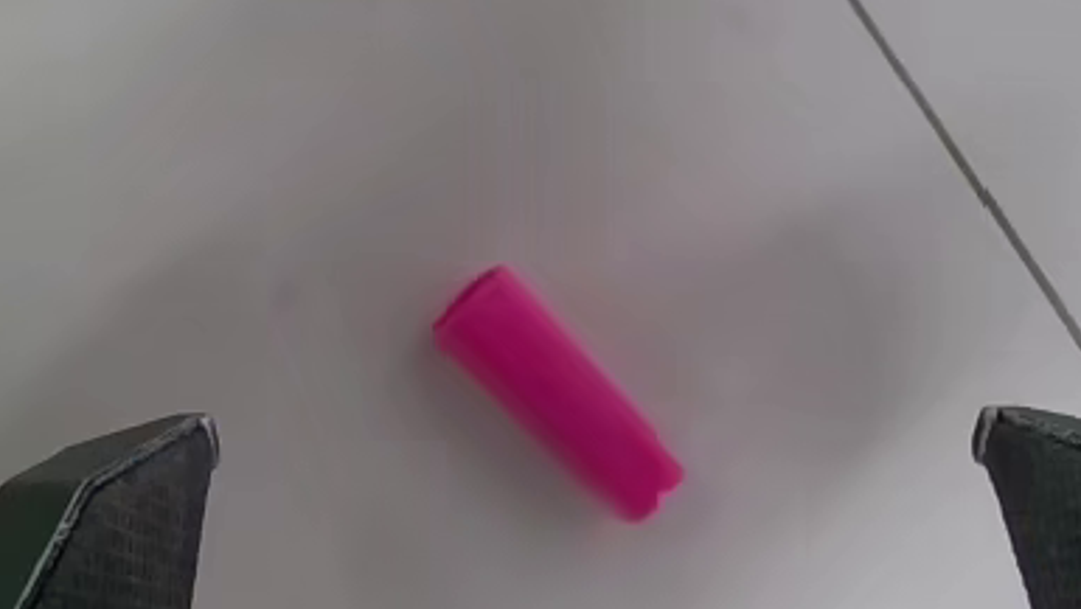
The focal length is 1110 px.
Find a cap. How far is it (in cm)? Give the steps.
Position in the image: (560, 391)
Edges: (459, 292), (666, 498)
Apparent size = √((666 - 459)² + (498 - 292)²) = 292 px
Real size ≈ 3.5 cm
Distance from the camera = focal length × real size / apparent size = 1110 × 3.5 / 292 = 13.3 cm
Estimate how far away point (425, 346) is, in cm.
13.7
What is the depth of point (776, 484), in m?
0.146
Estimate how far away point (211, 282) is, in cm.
13.1
